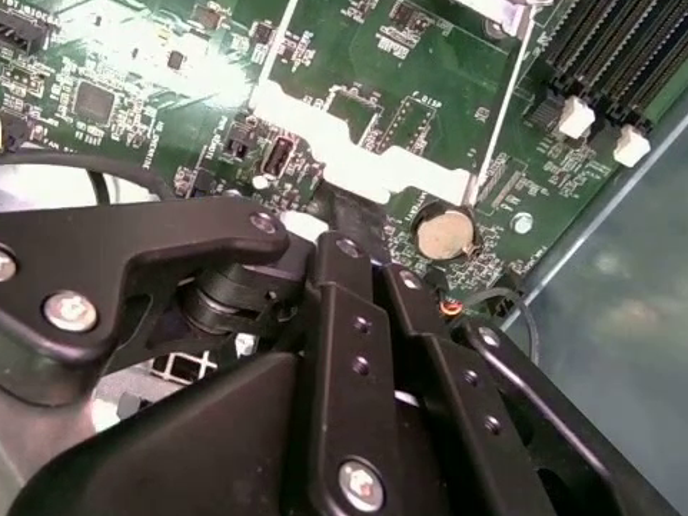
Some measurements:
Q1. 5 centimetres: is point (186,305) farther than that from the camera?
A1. yes

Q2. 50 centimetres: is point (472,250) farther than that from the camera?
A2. no

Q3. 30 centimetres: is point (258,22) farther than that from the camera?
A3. no

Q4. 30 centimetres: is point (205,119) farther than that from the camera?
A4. no

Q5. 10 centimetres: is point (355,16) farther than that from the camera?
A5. yes

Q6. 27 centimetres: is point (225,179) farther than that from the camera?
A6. no

